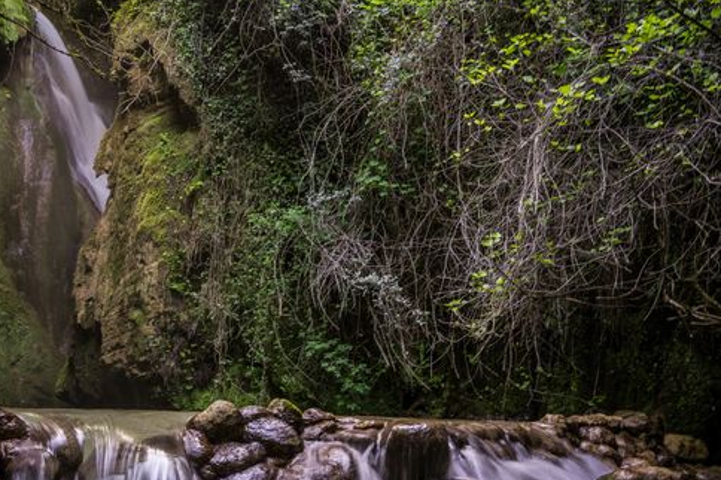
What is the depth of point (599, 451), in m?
5.96
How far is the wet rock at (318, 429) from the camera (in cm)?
513.3
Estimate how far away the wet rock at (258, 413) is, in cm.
506.2
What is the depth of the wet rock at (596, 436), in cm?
617.6
